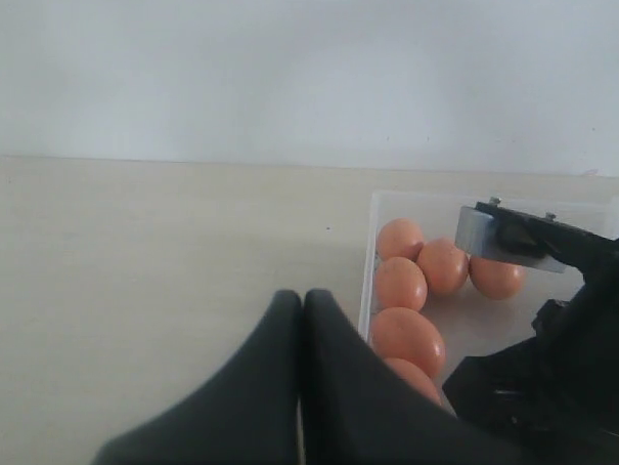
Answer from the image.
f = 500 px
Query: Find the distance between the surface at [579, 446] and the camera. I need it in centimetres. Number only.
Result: 26.2
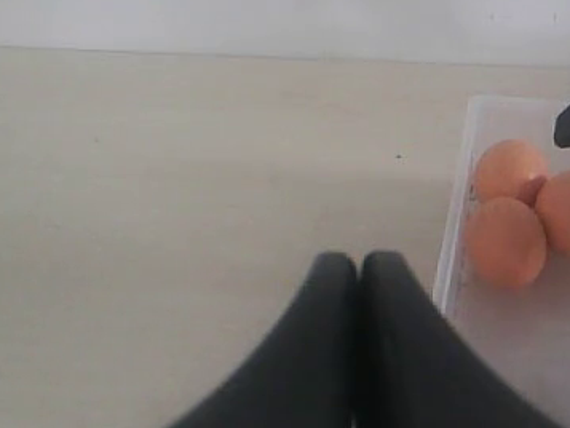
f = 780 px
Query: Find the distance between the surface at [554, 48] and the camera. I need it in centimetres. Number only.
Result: 64.8
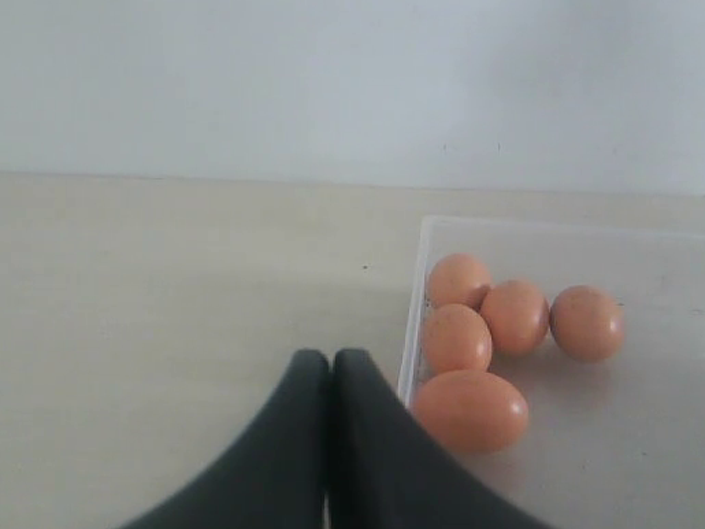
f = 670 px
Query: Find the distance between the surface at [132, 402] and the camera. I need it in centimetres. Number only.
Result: 40.5
